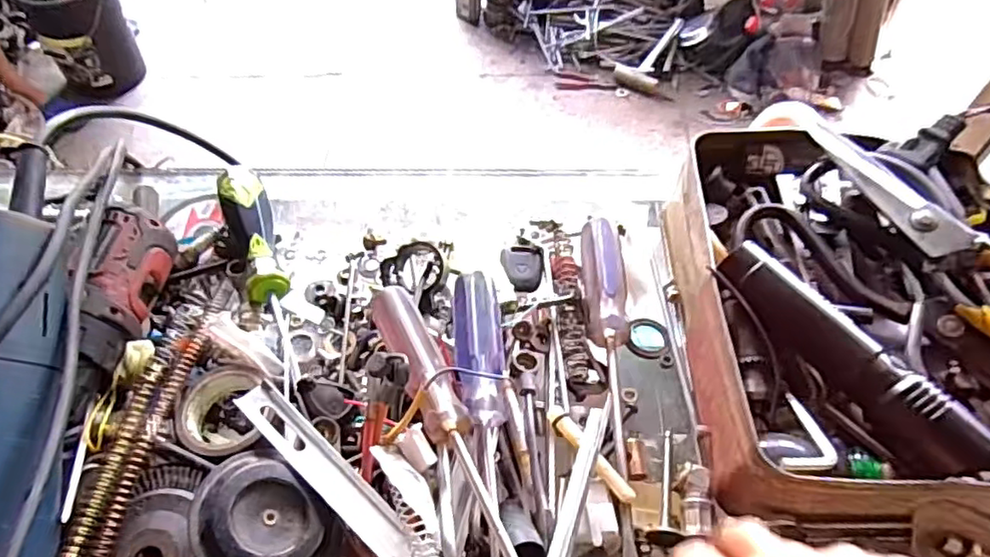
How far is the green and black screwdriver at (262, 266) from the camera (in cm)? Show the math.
Edges: (232, 166), (293, 394)
Physical span across the line of sight ≈ 15.1 cm
Span in pixels = sqrt((293 - 232)^2 + (394 - 166)^2) = 236 px
Focal length ≈ 630 px
Distance from the camera = focal length * physical span / span in pixels = 630 * 15.1 / 236 = 40.3 cm
